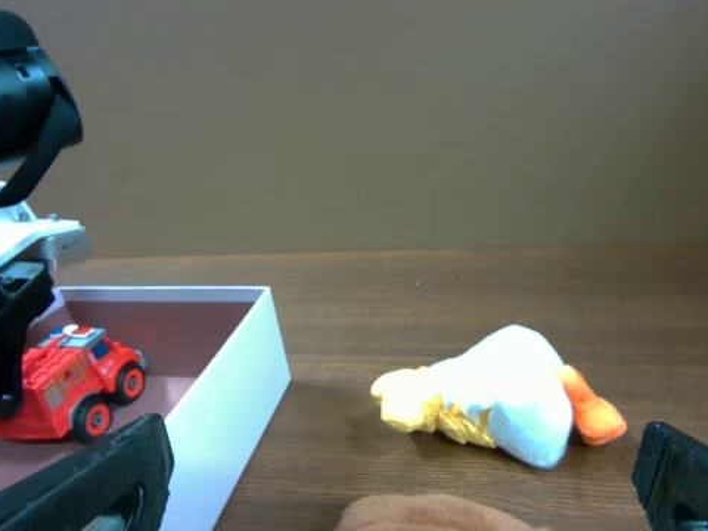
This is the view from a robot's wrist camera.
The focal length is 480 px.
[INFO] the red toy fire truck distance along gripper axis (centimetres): 21
